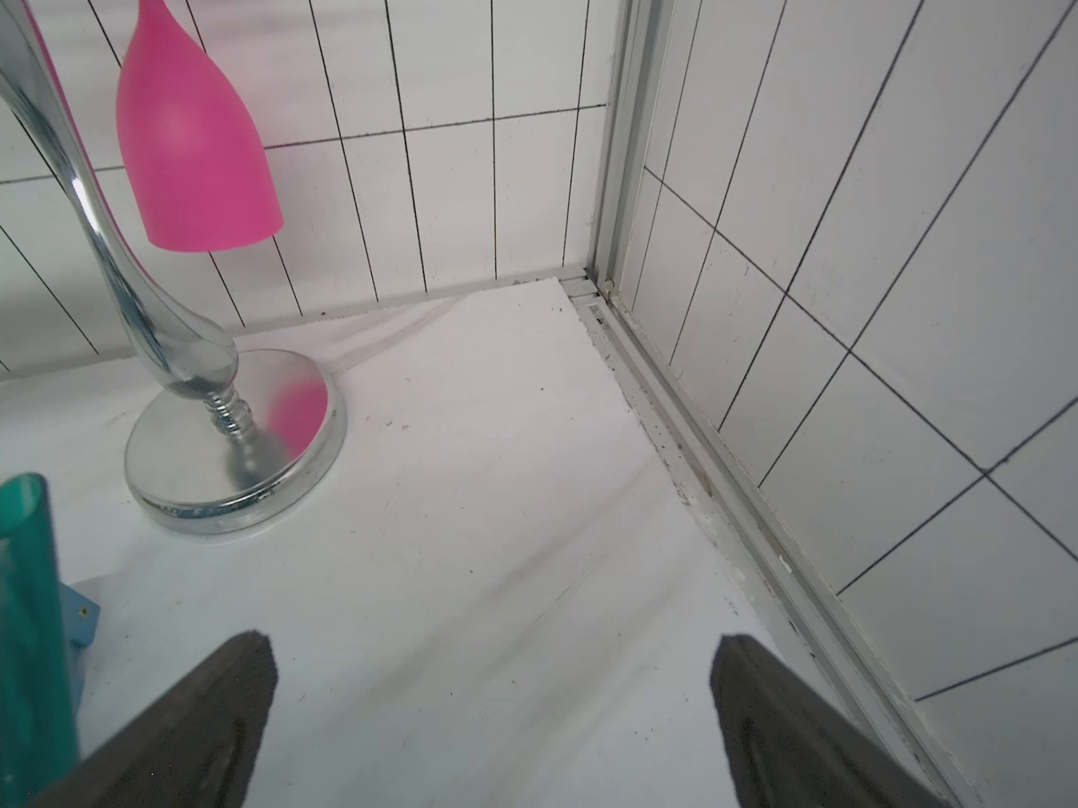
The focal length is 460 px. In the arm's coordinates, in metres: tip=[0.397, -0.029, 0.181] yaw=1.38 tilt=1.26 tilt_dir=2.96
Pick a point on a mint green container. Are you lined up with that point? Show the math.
Mint green container: pixel (36, 746)
Where the gripper would land if it went straight down: (509, 793)
Offset right in the image ~ -0.110 m
Offset up in the image ~ -0.010 m, after correcting for the viewing angle (in raw pixels, the point is above the landing spot)
Image right, in the arm's axes = (cos(yaw), sin(yaw)) = (cos(1.38), sin(1.38)) = (0.190, 0.982)
Image up, in the arm's axes = (-sin(yaw), cos(yaw)) = (-0.982, 0.190)
Move = offset right * image right + offset up * image up = -0.110 * (0.190, 0.982) + (-0.010) * (-0.982, 0.190) = (-0.011, -0.110) m
New position = tip + move = (0.397, -0.029) + (-0.011, -0.110) = (0.386, -0.139) m
Distance to move = sqrt((-0.011)**2 + (-0.110)**2) = 0.111 m
Lined up (within 0.02 m)? 0.111 >= 0.02, so no
